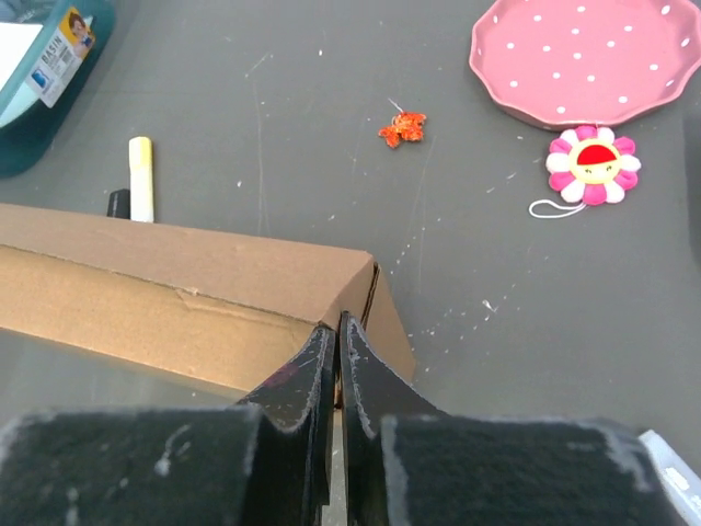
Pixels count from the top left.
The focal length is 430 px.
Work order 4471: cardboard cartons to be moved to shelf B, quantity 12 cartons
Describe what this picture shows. A gripper's dark jaws reach over a grey surface holding a cardboard box, a pink dish with white dots, a smiling flower toy, a small orange item and a teal container.
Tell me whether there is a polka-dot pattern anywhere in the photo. Yes, there is.
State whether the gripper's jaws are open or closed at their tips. The gripper's jaws are closed at their tips.
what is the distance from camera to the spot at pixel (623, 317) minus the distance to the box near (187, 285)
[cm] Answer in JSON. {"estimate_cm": 13.3}
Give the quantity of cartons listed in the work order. 12 cartons
